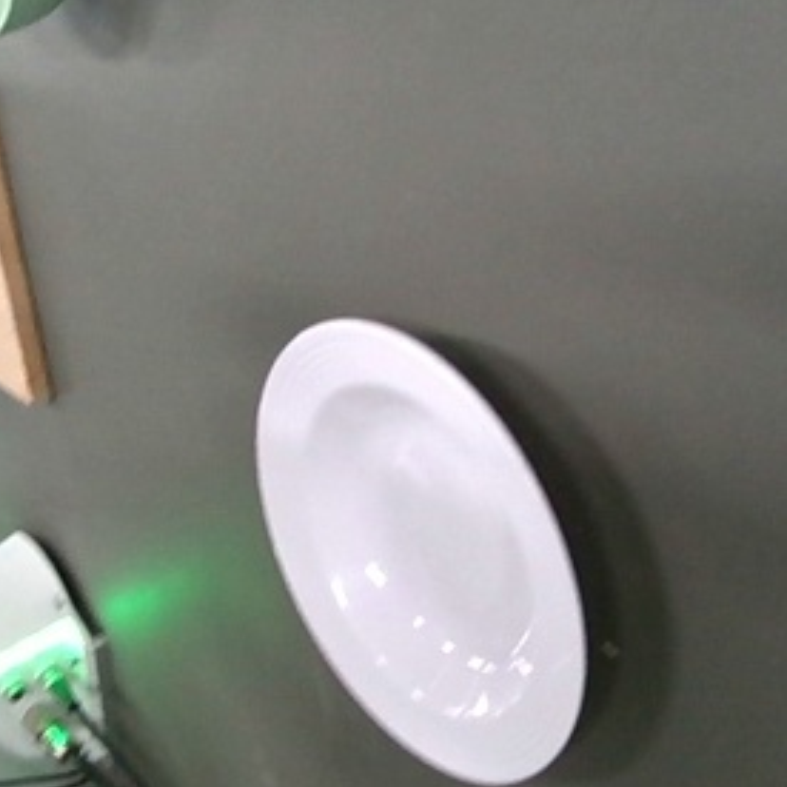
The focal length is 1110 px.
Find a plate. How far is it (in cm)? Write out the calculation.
Position in the image: (417, 534)
Endpoints: (310, 328), (533, 775)
Size in the image = sqrt((533 - 310)**2 + (775 - 328)**2) = 500 px
Real size ~ 21.3 cm
Distance = focal length * real size / size in the image = 1110 * 21.3 / 500 = 47.3 cm
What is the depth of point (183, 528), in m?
0.732
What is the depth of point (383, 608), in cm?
54.5
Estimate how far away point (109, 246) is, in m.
0.677
